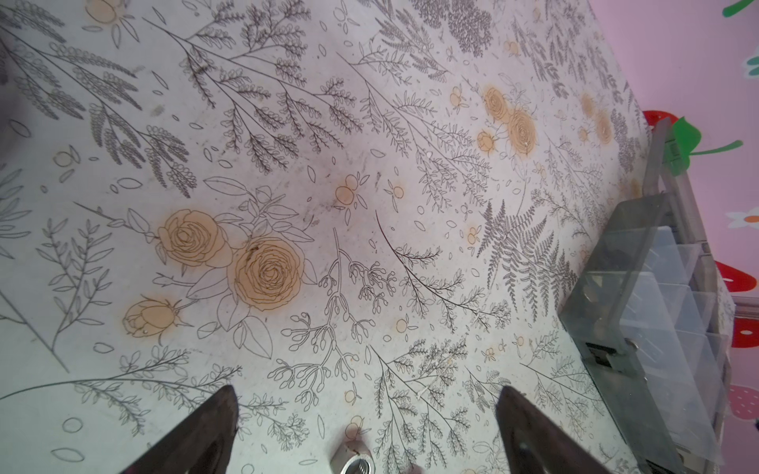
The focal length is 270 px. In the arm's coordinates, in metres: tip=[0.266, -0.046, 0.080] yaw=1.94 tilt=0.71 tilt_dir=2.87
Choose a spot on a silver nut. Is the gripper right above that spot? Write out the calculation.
Silver nut: at (353, 459)
Where the gripper would land: (309, 349)
Offset right in the picture: about 0.024 m
Offset up in the picture: about -0.061 m
Picture right, in the arm's axes = (cos(yaw), sin(yaw)) = (cos(1.94), sin(1.94)) = (-0.361, 0.933)
Picture up, in the arm's axes = (-sin(yaw), cos(yaw)) = (-0.933, -0.361)
Move = offset right * picture right + offset up * picture up = 0.024 * (-0.361, 0.933) + (-0.061) * (-0.933, -0.361) = (0.048, 0.044) m
New position = tip + move = (0.266, -0.046) + (0.048, 0.044) = (0.314, -0.002) m
Distance to move = sqrt(0.048^2 + 0.044^2) = 0.065 m
Lined up (within 0.02 m)? 0.065 >= 0.02, so no
